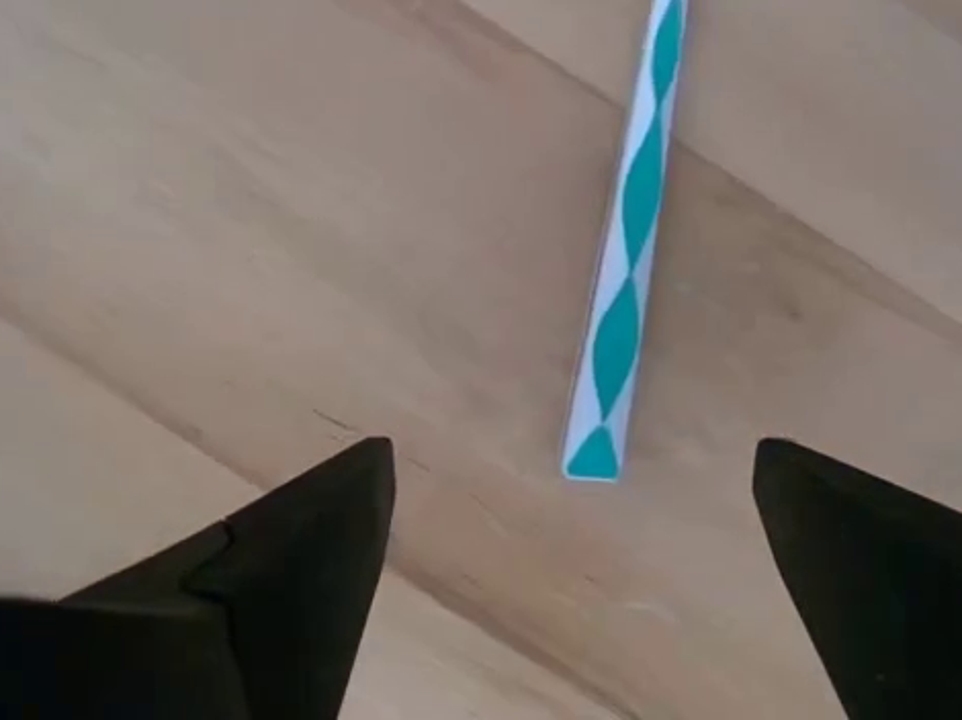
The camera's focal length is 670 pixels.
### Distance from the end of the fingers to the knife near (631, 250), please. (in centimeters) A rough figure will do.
About 6cm from the knife near (631, 250).

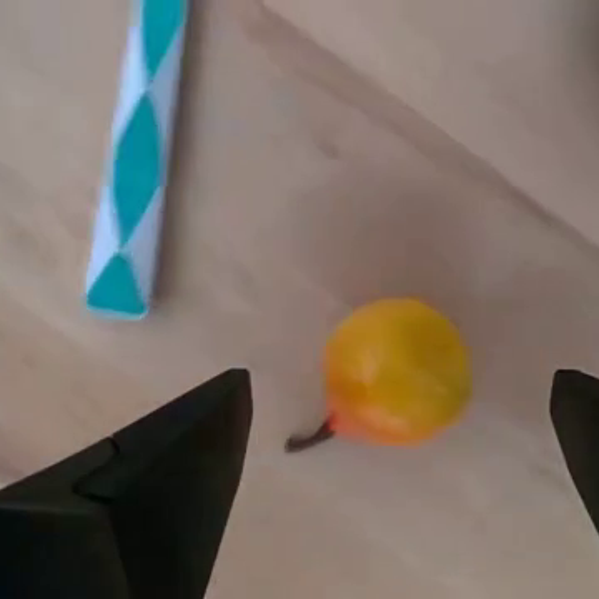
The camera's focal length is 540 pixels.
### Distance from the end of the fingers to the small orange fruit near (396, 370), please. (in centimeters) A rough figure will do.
About 1cm from the small orange fruit near (396, 370).

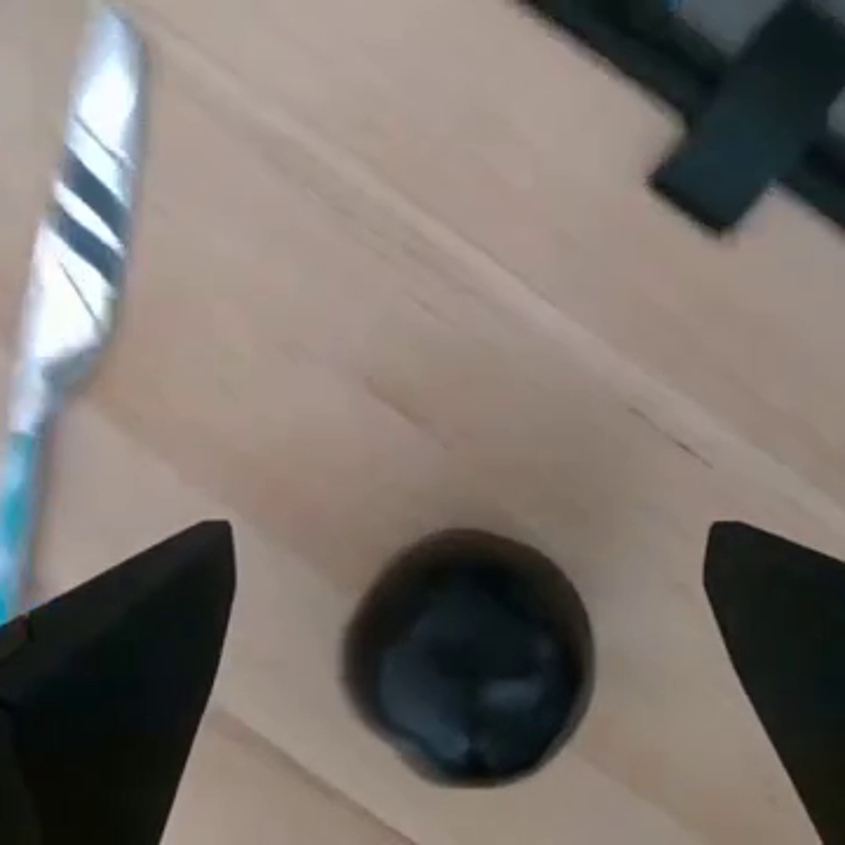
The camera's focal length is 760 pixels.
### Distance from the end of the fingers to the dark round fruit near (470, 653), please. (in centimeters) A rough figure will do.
About 5cm from the dark round fruit near (470, 653).

